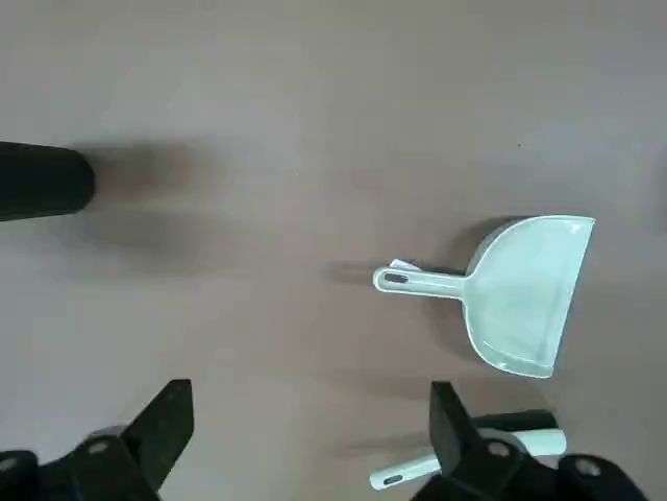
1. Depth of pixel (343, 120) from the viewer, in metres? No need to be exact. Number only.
0.55
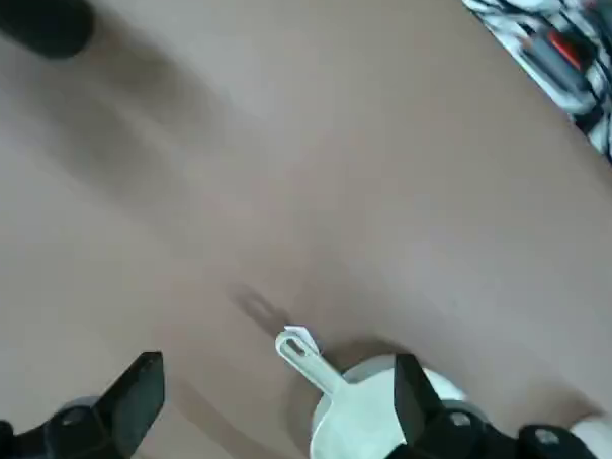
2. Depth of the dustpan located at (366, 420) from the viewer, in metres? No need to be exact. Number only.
0.57
